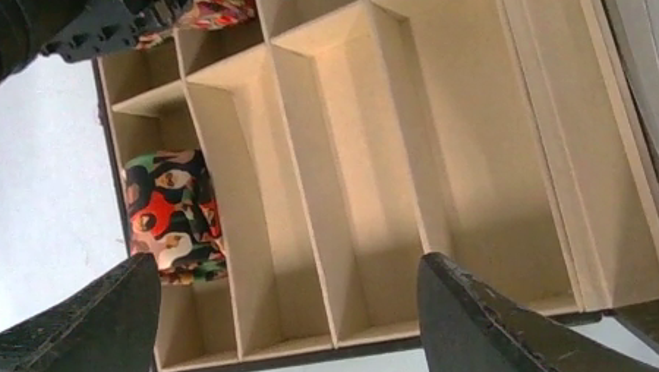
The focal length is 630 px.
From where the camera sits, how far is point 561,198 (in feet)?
0.88

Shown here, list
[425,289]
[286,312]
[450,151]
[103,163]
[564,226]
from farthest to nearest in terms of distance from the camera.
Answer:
[103,163] → [286,312] → [450,151] → [564,226] → [425,289]

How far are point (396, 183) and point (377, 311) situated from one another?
7.1cm

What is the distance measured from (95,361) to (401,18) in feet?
0.91

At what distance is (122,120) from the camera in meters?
0.39

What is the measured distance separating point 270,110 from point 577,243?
0.19 metres

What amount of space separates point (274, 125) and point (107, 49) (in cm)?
12.0

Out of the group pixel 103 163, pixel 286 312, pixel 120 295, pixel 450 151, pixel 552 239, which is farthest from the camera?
pixel 103 163

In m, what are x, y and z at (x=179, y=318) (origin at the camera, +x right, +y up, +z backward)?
(-0.091, -0.080, -0.376)

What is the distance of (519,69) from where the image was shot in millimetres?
281

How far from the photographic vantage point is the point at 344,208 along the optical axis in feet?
1.18

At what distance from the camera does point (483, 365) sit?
0.327 ft

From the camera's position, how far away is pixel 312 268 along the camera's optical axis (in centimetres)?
36.7

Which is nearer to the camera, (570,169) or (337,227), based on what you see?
(570,169)

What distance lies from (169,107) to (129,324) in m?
0.29

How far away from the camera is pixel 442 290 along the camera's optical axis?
0.12m

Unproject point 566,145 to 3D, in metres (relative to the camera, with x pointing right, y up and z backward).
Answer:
(0.099, 0.017, -0.272)

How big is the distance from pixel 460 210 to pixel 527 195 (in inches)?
1.34

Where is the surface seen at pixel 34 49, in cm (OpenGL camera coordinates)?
(-11.7, 5.4, -24.1)

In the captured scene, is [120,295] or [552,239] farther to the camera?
[552,239]

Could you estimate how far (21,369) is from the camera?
0.260ft

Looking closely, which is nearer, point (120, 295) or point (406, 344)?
point (120, 295)

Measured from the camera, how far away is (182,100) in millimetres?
390
